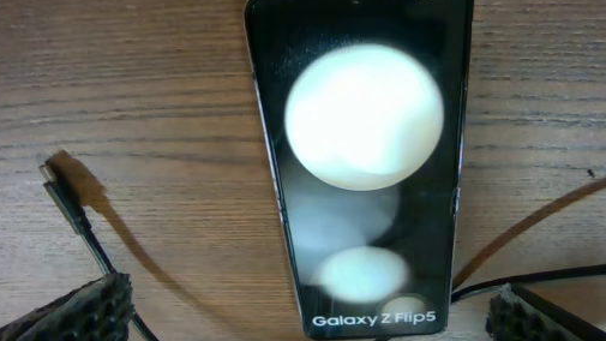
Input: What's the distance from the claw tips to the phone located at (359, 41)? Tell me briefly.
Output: Distance from the claw tips to the phone located at (359, 41) is estimated at 7.9cm.
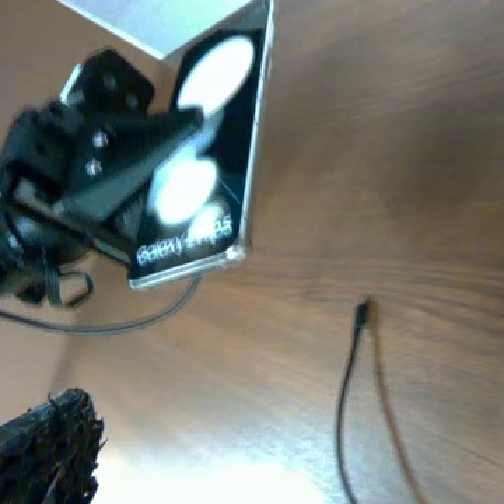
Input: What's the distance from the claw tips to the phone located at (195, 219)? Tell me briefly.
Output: Distance from the claw tips to the phone located at (195, 219) is estimated at 12.7cm.
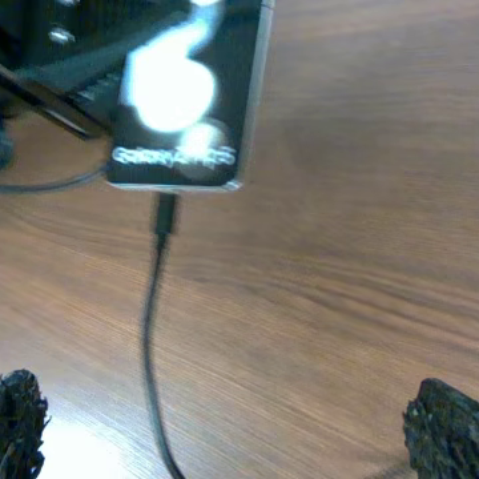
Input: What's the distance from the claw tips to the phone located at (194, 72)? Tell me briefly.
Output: Distance from the claw tips to the phone located at (194, 72) is estimated at 14.6cm.
